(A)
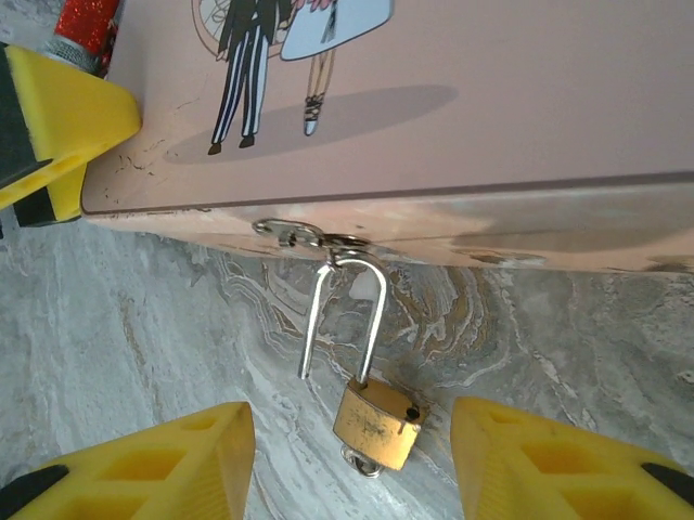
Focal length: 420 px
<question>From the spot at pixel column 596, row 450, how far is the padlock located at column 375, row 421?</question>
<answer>It comes to 9.0 centimetres.</answer>
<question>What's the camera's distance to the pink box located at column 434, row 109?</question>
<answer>I'd estimate 8.1 centimetres.</answer>
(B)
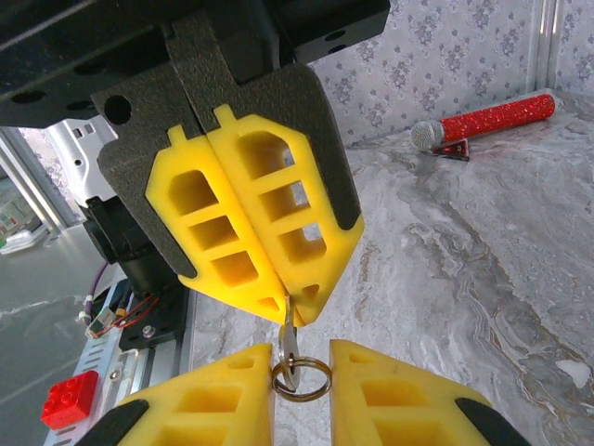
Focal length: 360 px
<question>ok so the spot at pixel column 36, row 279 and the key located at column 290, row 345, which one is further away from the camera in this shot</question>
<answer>Farther: the spot at pixel column 36, row 279</answer>
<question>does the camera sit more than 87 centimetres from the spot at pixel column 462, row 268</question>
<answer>no</answer>
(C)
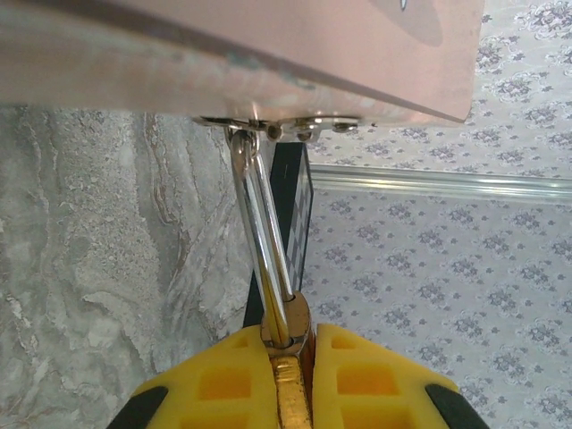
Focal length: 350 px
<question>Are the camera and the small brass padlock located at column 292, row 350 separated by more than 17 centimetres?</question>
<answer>no</answer>
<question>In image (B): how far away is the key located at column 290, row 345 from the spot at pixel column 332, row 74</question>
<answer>The distance is about 67.6 centimetres.</answer>
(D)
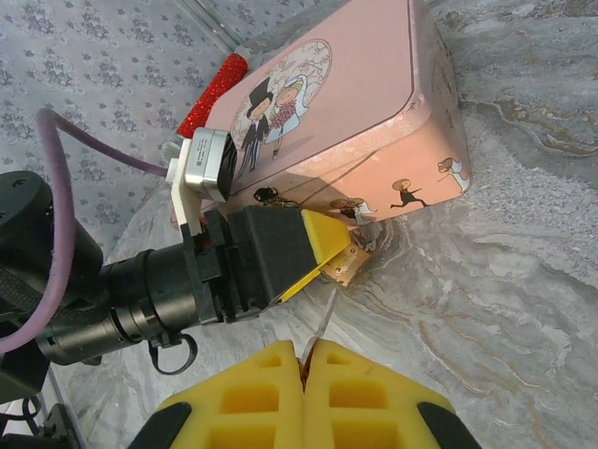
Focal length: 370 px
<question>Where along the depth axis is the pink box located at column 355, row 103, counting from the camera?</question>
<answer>22.9 centimetres.</answer>
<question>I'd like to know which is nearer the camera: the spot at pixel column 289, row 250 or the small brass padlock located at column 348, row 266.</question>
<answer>Closer: the spot at pixel column 289, row 250</answer>
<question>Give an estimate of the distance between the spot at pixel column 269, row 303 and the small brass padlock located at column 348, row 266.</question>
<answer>~6.9 centimetres</answer>
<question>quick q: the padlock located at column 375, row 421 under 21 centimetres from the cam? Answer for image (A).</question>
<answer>yes</answer>
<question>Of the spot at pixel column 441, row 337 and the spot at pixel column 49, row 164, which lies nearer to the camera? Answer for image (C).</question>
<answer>the spot at pixel column 49, row 164</answer>
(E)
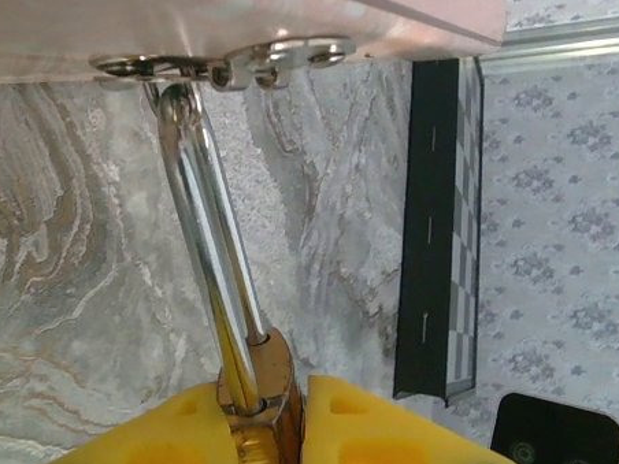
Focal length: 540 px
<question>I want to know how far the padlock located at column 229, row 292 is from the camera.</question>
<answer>Around 7.0 centimetres.</answer>
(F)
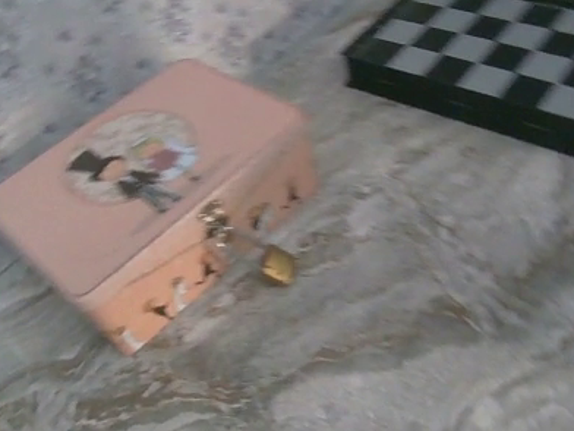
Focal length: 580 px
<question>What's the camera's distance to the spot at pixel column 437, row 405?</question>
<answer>38.8 centimetres or so.</answer>
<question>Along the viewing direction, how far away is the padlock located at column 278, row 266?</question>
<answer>47.9 centimetres from the camera.</answer>
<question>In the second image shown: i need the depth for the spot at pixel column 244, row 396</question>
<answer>6.6 centimetres or so.</answer>
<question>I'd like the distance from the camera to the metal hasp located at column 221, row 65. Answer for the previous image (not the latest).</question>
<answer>It's 6.4 centimetres away.</answer>
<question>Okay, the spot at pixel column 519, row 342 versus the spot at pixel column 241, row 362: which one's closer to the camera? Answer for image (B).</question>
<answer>The spot at pixel column 241, row 362, it seems.</answer>
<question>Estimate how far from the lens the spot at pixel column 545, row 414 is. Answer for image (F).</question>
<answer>About 36.9 centimetres from the camera.</answer>
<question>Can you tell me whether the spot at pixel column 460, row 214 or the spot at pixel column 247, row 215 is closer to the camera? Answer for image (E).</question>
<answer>The spot at pixel column 247, row 215 is nearer the lens.</answer>
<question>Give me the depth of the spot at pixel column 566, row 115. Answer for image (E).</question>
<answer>Maybe 71.7 centimetres.</answer>
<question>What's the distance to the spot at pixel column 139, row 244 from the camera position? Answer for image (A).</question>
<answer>Approximately 31.7 centimetres.</answer>
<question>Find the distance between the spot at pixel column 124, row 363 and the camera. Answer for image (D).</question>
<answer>Roughly 43.8 centimetres.</answer>
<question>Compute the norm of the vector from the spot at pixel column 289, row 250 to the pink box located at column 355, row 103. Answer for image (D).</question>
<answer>About 10.1 centimetres, straight-line.</answer>
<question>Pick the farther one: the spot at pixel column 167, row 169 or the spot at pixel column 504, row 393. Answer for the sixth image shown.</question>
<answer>The spot at pixel column 167, row 169 is farther.</answer>
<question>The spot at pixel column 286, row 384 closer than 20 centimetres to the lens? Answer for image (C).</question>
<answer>yes</answer>
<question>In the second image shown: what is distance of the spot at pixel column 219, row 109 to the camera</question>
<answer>Maybe 7.3 centimetres.</answer>
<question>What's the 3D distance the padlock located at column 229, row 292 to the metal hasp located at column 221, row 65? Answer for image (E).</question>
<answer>Looks like 2.9 centimetres.</answer>
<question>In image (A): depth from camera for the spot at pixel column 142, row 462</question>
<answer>Somewhere near 7.2 centimetres.</answer>
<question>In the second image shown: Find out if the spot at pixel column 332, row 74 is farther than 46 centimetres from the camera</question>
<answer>yes</answer>
